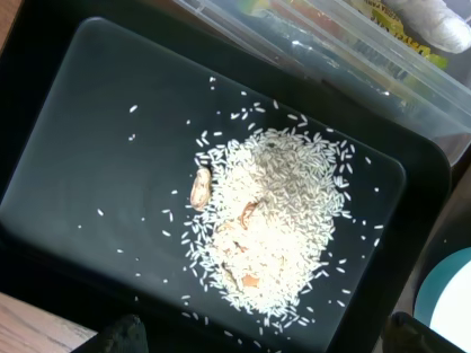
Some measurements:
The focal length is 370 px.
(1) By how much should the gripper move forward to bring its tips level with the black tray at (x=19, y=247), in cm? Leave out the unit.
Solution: 13.7
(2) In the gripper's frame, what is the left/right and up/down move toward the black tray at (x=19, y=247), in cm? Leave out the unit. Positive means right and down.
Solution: [-16.4, 6.3]
